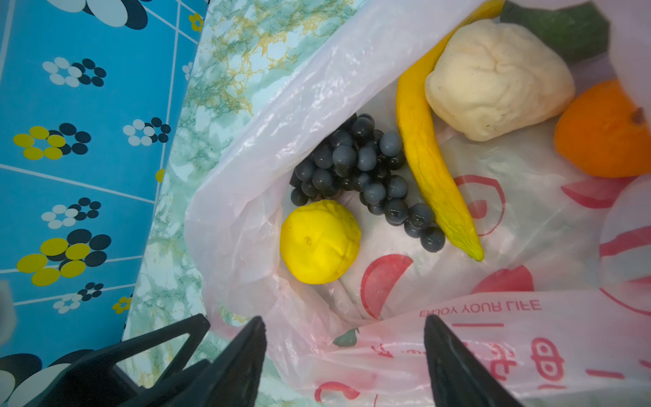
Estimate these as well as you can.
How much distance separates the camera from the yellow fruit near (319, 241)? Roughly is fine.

About 169 millimetres

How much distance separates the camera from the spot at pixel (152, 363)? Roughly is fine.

About 353 millimetres

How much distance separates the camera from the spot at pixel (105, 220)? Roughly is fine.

About 413 millimetres

